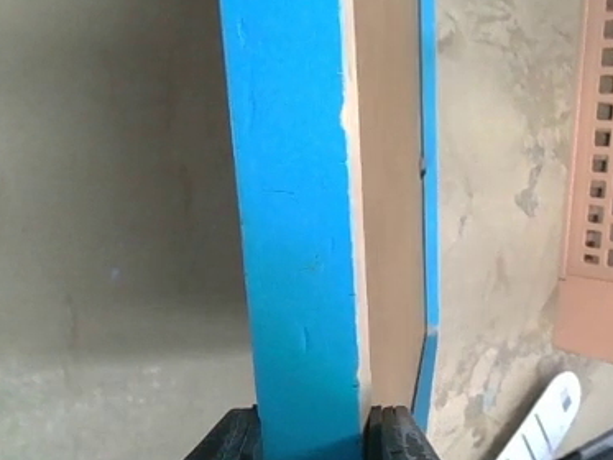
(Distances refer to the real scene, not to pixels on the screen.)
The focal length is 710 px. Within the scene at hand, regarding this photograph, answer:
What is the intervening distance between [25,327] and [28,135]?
0.262ft

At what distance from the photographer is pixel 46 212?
12.10 inches

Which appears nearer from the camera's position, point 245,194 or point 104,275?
point 245,194

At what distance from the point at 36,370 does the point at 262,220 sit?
0.23 meters

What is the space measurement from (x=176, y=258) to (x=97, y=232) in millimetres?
42

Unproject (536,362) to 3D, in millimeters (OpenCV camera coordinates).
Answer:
(199, 114, 590)

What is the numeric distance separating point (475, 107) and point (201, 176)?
0.23 m

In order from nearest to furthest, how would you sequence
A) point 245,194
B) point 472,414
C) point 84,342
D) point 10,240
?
1. point 245,194
2. point 10,240
3. point 84,342
4. point 472,414

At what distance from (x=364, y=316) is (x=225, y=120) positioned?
0.25 metres

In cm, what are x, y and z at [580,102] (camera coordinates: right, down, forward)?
(22.5, -10.3, 57.3)

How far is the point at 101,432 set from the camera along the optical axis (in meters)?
0.33

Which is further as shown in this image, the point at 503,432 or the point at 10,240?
the point at 503,432

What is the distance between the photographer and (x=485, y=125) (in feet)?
1.64

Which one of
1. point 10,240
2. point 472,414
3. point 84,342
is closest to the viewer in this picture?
point 10,240

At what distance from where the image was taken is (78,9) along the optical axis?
0.31 meters

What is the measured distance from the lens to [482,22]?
48.4cm

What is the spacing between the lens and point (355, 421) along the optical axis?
12.8 centimetres

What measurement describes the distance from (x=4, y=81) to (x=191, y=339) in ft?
0.47

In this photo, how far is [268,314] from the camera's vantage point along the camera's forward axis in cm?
12.6

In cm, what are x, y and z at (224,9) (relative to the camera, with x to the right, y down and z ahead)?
(-1.3, -3.5, 11.7)

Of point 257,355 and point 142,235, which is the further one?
point 142,235

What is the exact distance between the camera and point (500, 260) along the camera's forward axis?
1.745 feet

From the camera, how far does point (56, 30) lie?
0.30 metres
